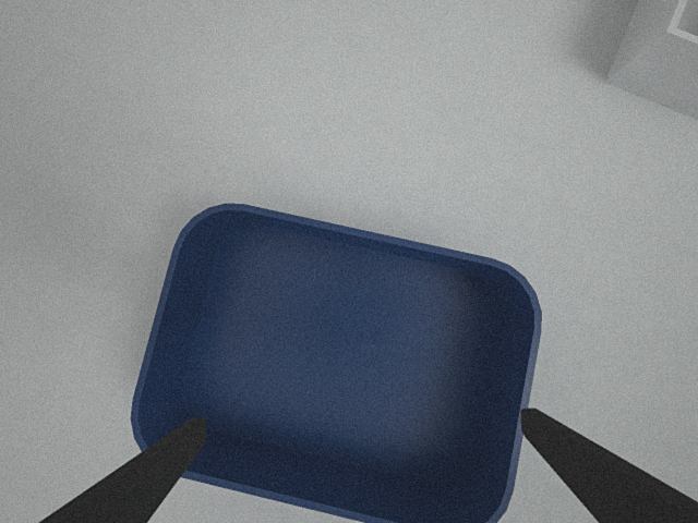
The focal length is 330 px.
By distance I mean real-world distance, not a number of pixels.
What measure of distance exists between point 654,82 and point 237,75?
24.1cm

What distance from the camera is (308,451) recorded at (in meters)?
0.18

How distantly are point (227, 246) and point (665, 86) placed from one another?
0.863 feet

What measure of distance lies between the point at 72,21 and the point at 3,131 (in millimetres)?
80

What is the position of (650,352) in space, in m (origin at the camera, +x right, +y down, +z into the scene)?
(0.169, 0.051, 0.185)

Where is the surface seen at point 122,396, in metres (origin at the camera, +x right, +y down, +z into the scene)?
(-0.128, 0.076, 0.187)

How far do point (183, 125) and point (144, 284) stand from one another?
0.10 meters

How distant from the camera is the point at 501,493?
5.66 inches

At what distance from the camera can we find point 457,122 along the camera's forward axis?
0.20 meters

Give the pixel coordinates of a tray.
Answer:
[341,367]

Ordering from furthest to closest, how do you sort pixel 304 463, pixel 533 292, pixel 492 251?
pixel 492 251
pixel 304 463
pixel 533 292

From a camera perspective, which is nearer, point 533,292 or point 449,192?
point 533,292

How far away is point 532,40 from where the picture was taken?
0.661 feet

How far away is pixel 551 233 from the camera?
0.629 feet

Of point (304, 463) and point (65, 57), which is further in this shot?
point (65, 57)

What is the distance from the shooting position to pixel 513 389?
154 millimetres

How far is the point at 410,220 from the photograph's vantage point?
0.19m

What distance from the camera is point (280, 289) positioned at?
18.8 cm
